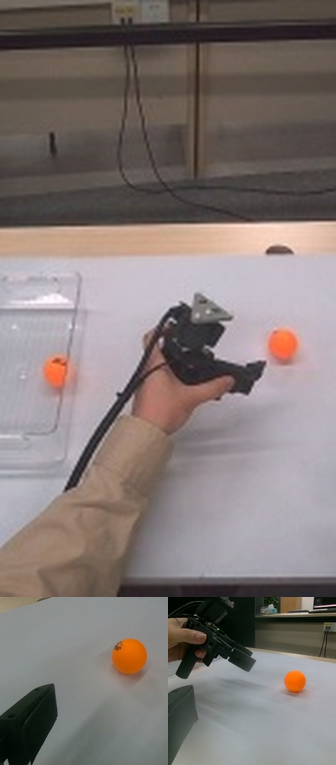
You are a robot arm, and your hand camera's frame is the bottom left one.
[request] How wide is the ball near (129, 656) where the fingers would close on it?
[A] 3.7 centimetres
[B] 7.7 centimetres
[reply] [A] 3.7 centimetres
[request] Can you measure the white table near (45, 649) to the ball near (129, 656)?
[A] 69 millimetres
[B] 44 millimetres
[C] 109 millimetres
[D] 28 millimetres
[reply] [C] 109 millimetres
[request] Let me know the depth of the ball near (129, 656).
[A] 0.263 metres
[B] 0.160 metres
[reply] [B] 0.160 metres
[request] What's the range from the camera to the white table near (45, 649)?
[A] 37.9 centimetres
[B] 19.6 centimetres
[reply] [B] 19.6 centimetres
